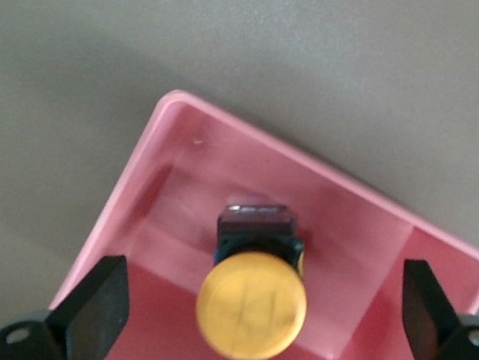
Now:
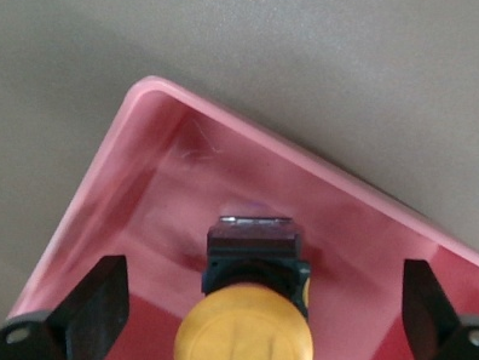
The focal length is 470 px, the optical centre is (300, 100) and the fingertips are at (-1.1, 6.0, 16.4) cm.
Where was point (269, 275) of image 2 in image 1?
[270, 247]
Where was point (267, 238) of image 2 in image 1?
[267, 222]
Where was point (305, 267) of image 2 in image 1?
[299, 243]
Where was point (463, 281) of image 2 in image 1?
[432, 255]
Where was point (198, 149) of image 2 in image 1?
[208, 148]
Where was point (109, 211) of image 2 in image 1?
[135, 203]
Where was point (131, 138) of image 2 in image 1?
[156, 142]
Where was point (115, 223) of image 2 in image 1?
[139, 213]
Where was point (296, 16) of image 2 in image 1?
[289, 35]
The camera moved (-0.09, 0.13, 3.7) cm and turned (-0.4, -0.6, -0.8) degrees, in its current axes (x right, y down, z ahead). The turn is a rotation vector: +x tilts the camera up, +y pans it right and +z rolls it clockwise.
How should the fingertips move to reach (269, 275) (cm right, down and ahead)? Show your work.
In image 1: (270, 247)
Lens distortion: small
Without the rotation = (270, 247) rotated by (0.4, 0.6, 0.8) degrees = (273, 243)
Shift in y = 243 - 275 = -32 px
Pixels from centre = 243 - 100 = 143 px
Depth = (focal length * move down - pixels from centre * move ahead) / shift = (470 * 0.13 - 143 * 3.7) / (-32) = (61.1 - 529.1) / (-32) = -468 / (-32) = 14.6 cm
Right of the camera = (x - centre x) * depth / focal length = (269 - 300) * 14.6 / 470 = -1.0 cm
Down from the camera = (y - centre y) * depth / focal length = (275 - 100) * 14.6 / 470 = 5.4 cm
From the fingertips = (right, down, depth) - fingertips = (-1.0, 5.4, 14.6) - (-1.1, 6.0, 16.4) = (0.1, -0.6, -1.8) cm
Is that point where the fingertips would close? yes
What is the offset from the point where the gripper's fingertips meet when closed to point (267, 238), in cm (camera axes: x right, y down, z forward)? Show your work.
In image 1: (267, 222)
Lens distortion: small
Without the rotation = (267, 222) rotated by (0.4, 0.6, 0.8) degrees = (270, 218)
Shift in y = 218 - 238 = -20 px
Pixels from centre = 218 - 100 = 118 px
Depth = (focal length * move down - pixels from centre * move ahead) / shift = (470 * 0.13 - 118 * 3.7) / (-20) = (61.1 - 436.6) / (-20) = -375.5 / (-20) = 18.8 cm
Right of the camera = (x - centre x) * depth / focal length = (267 - 300) * 18.8 / 470 = -1.3 cm
Down from the camera = (y - centre y) * depth / focal length = (238 - 100) * 18.8 / 470 = 5.5 cm
From the fingertips = (right, down, depth) - fingertips = (-1.3, 5.5, 18.8) - (-1.1, 6.0, 16.4) = (-0.2, -0.5, 2.4) cm
Is that point where the fingertips would close? no
